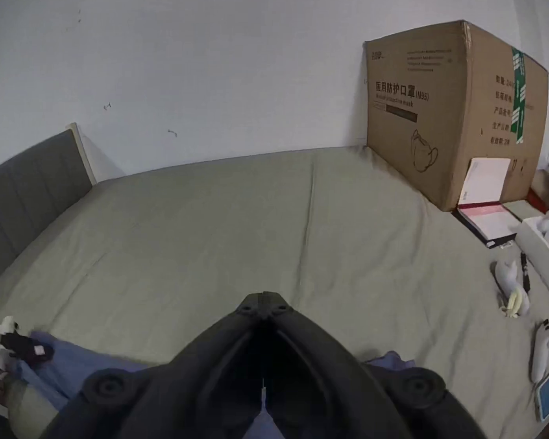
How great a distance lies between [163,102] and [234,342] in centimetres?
107.8

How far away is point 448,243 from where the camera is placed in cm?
40.5

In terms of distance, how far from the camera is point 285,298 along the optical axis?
35.7 centimetres

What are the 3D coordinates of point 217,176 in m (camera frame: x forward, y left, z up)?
(0.814, 0.214, 0.162)

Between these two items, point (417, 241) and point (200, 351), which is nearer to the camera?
point (200, 351)

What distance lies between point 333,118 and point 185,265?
2.874 feet

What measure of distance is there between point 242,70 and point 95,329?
0.997 meters

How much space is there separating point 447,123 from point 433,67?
0.530ft

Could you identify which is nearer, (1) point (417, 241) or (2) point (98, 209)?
(1) point (417, 241)

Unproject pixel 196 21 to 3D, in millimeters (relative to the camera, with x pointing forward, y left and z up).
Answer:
(648, 318, 826)

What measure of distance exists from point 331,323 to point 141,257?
430 millimetres

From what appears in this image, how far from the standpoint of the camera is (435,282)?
1.101 ft

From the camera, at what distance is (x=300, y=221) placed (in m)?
0.530

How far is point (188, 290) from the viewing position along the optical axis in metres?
0.379

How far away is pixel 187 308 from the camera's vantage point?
348 millimetres

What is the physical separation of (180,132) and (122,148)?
34.8 centimetres

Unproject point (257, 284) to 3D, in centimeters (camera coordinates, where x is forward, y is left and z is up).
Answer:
(38.6, 2.9, -11.6)

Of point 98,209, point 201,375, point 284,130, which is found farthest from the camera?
point 284,130

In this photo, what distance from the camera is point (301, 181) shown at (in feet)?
2.331

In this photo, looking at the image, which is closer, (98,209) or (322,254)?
(322,254)

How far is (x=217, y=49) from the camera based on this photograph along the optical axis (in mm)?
733

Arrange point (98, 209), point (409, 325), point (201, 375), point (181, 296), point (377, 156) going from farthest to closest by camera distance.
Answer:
point (377, 156) > point (98, 209) > point (181, 296) > point (409, 325) > point (201, 375)

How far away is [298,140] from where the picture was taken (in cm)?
98.6
